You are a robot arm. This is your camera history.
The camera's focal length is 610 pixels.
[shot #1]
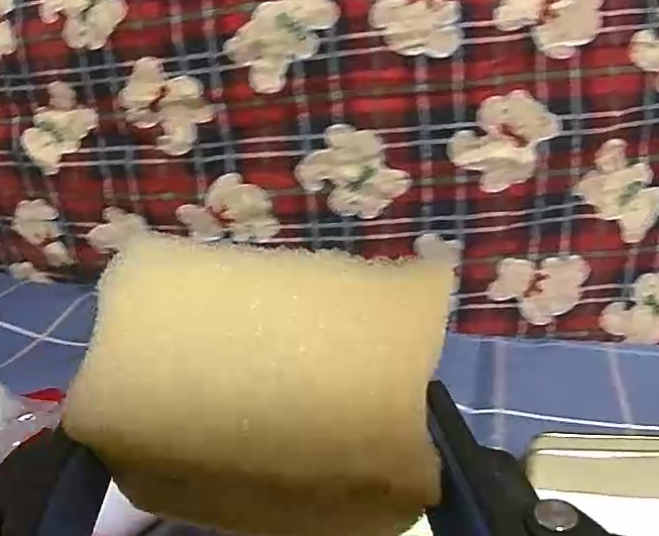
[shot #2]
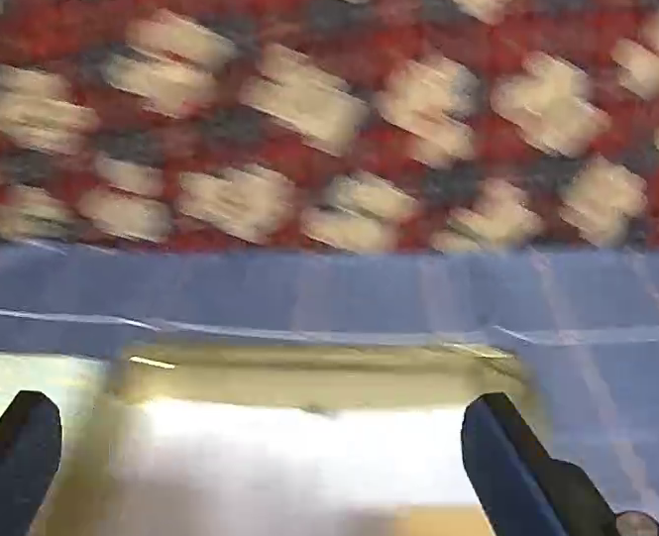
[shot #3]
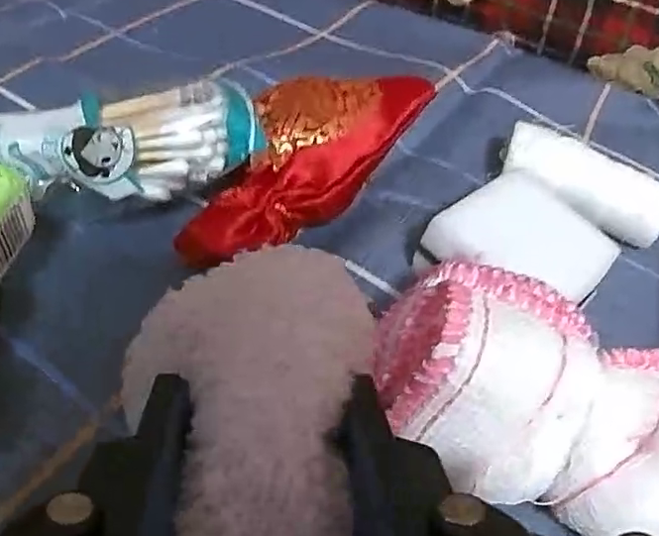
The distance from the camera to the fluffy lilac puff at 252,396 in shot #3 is 0.106 metres.
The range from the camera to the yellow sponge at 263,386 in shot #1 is 0.092 metres.
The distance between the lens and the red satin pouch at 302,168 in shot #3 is 0.205 metres.
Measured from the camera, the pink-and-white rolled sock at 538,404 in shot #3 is 0.133 metres away.
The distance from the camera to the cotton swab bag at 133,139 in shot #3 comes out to 0.176 metres.
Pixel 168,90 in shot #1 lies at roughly 0.421 metres from the camera.
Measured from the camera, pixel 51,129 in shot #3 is 0.177 metres away.
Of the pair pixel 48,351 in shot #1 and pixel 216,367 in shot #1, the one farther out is pixel 48,351 in shot #1.
